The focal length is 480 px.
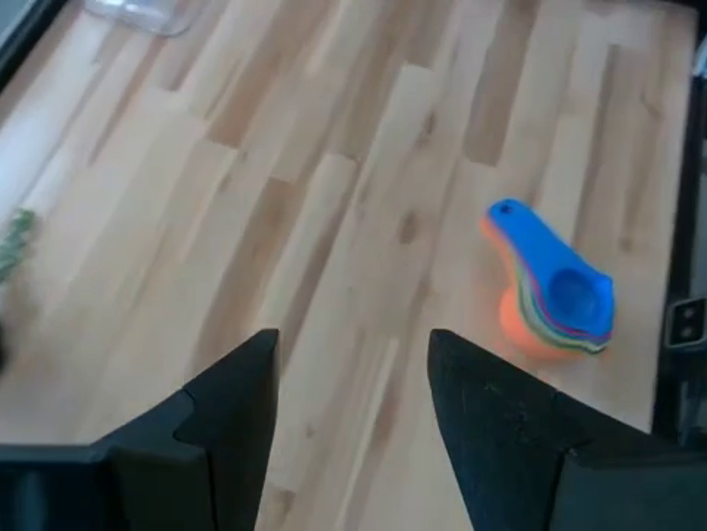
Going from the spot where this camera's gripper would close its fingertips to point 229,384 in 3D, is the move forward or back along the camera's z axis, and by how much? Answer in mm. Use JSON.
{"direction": "back", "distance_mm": 36}

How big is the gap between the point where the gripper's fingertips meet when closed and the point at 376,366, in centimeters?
33.0

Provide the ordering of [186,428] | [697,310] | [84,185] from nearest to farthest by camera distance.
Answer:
[186,428], [697,310], [84,185]

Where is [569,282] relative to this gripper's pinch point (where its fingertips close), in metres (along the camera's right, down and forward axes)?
(0.173, -0.006, 0.292)

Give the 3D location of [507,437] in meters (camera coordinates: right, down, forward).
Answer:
(0.023, 0.026, 0.074)

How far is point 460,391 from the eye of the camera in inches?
3.55

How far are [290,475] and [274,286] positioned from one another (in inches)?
6.55

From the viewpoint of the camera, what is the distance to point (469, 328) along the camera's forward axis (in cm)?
45.1

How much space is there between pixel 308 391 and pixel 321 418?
0.083ft

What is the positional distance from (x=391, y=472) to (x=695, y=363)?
10.83 inches

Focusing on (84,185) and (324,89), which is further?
(324,89)

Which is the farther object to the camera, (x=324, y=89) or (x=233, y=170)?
(x=324, y=89)

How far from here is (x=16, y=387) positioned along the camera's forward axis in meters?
0.396

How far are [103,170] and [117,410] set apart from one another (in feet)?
0.801

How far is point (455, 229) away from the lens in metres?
0.486

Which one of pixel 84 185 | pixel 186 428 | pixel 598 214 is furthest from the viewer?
pixel 598 214

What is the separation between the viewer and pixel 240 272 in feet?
1.479

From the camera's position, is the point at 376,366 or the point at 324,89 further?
the point at 324,89

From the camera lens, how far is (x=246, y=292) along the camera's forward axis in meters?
0.444

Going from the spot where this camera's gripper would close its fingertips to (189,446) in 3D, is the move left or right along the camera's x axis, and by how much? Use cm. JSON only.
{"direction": "left", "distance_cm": 2.1}

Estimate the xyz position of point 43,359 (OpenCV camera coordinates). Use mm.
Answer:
(-280, 84, 406)

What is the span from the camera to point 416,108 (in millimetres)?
535

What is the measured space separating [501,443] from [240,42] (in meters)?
0.575

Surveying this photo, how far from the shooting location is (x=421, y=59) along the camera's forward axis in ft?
1.836

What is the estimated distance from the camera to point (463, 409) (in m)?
0.089

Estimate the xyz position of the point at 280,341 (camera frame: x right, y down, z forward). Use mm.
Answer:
(-67, 69, 432)

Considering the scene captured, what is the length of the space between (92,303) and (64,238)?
76 millimetres
